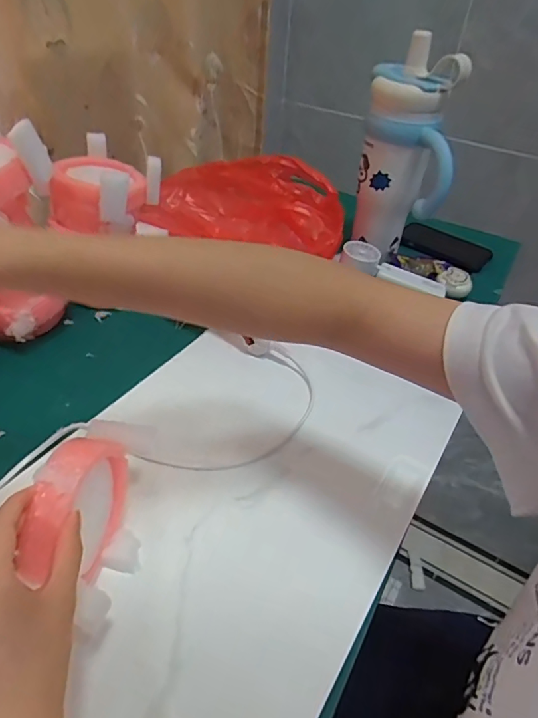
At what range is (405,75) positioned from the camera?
60.1 centimetres

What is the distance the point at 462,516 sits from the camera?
4.094 feet

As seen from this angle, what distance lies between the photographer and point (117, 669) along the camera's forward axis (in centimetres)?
31.7

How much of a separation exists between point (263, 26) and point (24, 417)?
85.2 centimetres

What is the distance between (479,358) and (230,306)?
5.42 inches

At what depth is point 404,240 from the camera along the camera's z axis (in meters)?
0.81

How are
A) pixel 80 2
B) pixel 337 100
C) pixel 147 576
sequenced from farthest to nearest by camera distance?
pixel 337 100, pixel 80 2, pixel 147 576

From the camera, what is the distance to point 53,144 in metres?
0.76

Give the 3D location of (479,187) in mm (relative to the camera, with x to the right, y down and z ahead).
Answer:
(523, -425, 1188)

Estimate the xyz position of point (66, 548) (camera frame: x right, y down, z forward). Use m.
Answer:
(-0.116, 0.108, 0.274)

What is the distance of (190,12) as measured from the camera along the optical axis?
0.81 metres

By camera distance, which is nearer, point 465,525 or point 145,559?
point 145,559

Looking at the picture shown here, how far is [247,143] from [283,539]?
3.089 ft

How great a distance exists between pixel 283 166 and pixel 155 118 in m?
0.34

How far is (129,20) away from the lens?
0.81 meters

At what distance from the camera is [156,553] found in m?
0.38

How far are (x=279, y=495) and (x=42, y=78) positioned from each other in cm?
69.7

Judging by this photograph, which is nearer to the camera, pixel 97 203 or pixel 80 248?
pixel 80 248

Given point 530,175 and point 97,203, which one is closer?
point 97,203

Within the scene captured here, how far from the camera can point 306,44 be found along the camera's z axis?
1130 millimetres

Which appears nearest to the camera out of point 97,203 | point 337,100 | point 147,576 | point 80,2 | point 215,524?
point 147,576

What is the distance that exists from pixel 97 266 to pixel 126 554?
0.24 metres

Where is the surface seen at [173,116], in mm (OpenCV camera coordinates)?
(-177, -446, 882)
